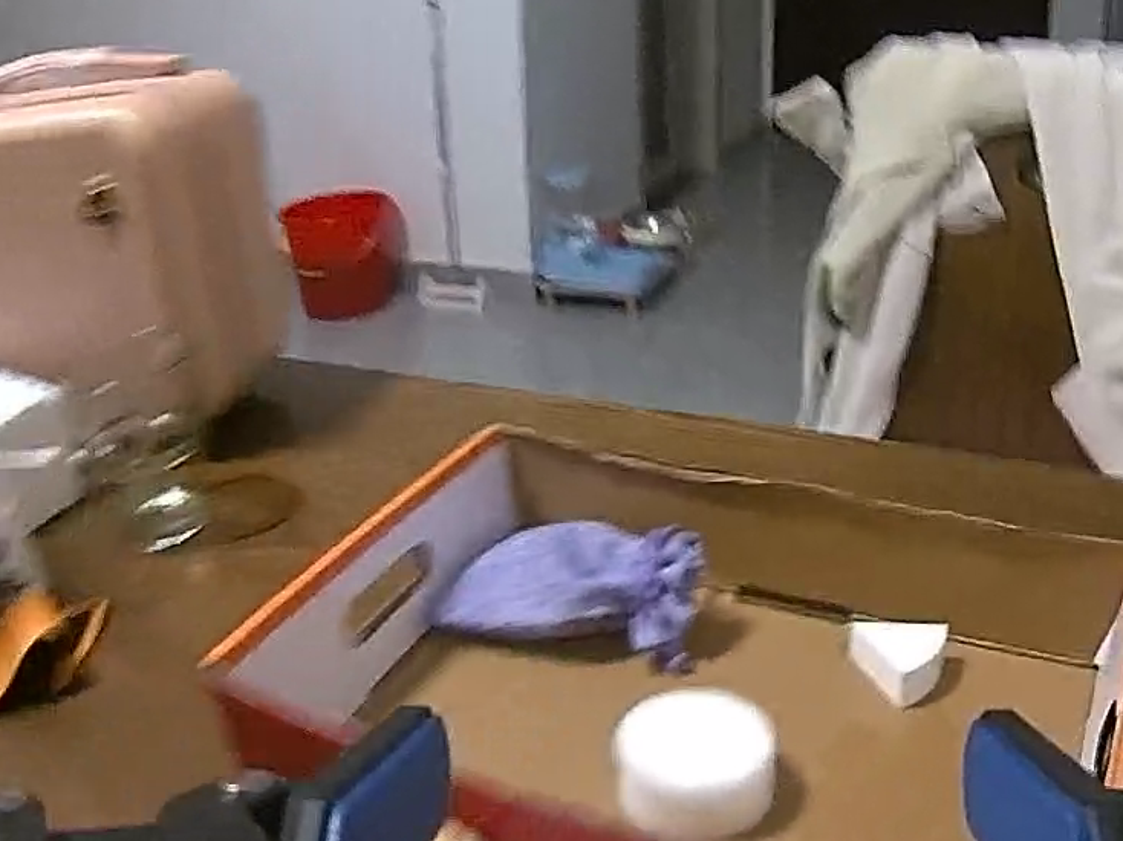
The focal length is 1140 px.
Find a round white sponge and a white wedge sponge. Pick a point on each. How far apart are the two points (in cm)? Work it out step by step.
Round white sponge: pixel (696, 759), depth ≈ 41.4 cm
White wedge sponge: pixel (900, 659), depth ≈ 48.5 cm
Gap across the image ≈ 9.1 cm
Depth gap = 48.5 - 41.4 = 7.1 cm
Straight-line distance = √(gap across the image² + depth gap²) = √(9.1² + 7.1²) = 11.5 cm
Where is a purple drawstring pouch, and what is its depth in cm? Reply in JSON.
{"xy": [556, 583], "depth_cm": 50.8}
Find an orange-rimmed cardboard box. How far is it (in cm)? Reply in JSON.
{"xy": [341, 552], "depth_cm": 47.0}
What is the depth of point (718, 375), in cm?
265.2
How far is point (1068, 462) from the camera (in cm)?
116.8
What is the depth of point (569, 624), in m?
0.51
